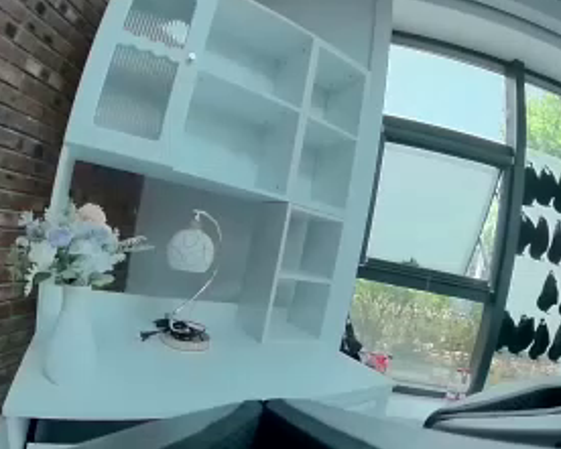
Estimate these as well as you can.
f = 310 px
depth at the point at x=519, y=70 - 174 cm.
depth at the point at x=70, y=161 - 78 cm.
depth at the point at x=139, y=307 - 100 cm.
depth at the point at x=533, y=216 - 170 cm.
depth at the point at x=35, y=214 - 86 cm.
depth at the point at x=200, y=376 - 67 cm.
